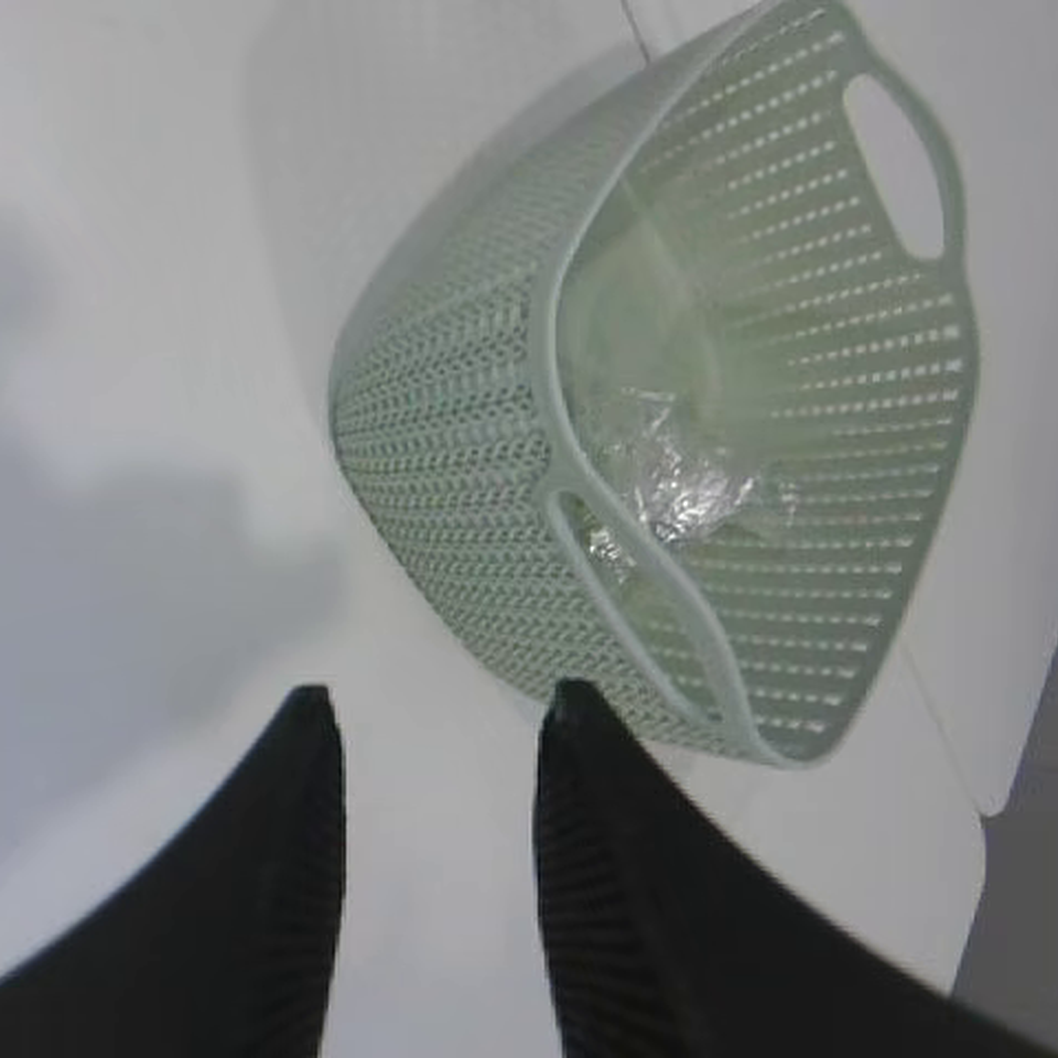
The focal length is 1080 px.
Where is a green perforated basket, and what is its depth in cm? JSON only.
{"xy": [466, 419], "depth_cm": 23.0}
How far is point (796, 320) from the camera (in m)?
0.38
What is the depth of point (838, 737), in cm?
26.9
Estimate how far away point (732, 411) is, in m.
0.40
